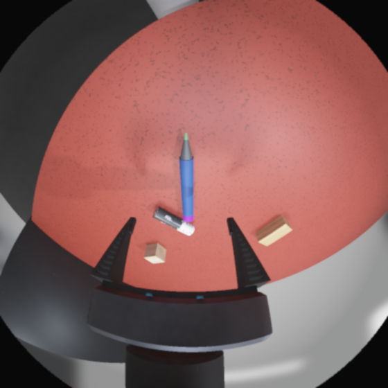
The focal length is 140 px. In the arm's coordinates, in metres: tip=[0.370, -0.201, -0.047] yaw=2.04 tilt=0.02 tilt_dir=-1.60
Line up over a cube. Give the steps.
Cube: pixel (155, 253)
Where the gripper would land: (182, 195)
Offset right in the image ≈ -0.060 m
Offset up in the image ≈ -0.137 m
Image right, in the arm's axes = (cos(yaw), sin(yaw)) = (cos(2.04), sin(2.04)) = (-0.452, 0.892)
Image up, in the arm's axes = (-sin(yaw), cos(yaw)) = (-0.892, -0.452)
Move = offset right * image right + offset up * image up = -0.060 * (-0.452, 0.892) + (-0.137) * (-0.892, -0.452) = (0.149, 0.008) m
Target = tip + move = (0.370, -0.201) + (0.149, 0.008) = (0.519, -0.193) m
Length of the move = sqrt(0.149^2 + 0.008^2) = 0.149 m
Lined up before moving (within 0.02 m)? 0.149 >= 0.02, so no
